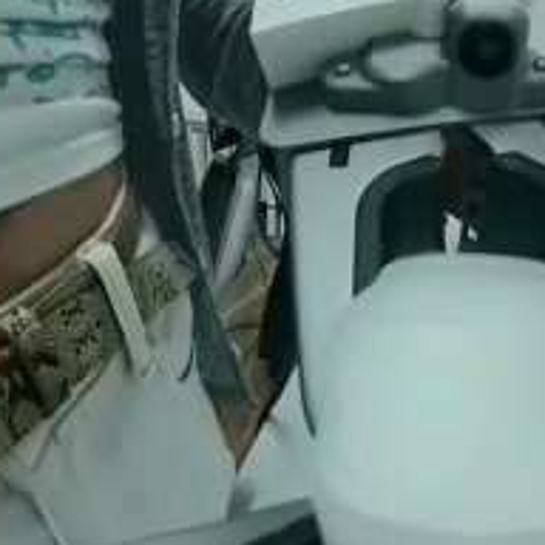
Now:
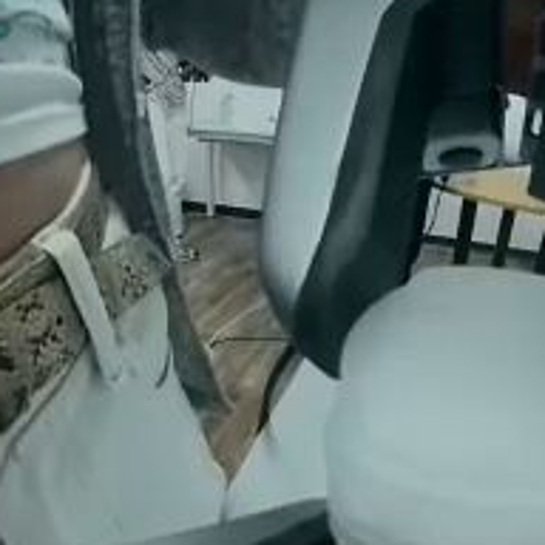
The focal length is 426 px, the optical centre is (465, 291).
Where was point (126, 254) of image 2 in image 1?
[157, 261]
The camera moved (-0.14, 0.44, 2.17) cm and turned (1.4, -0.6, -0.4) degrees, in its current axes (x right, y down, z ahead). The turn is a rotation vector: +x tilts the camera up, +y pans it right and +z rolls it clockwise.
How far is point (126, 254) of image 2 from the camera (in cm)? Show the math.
Match in image 1: (157, 261)
Lens distortion: too large to triangulate
Depth ≈ 14.3 cm
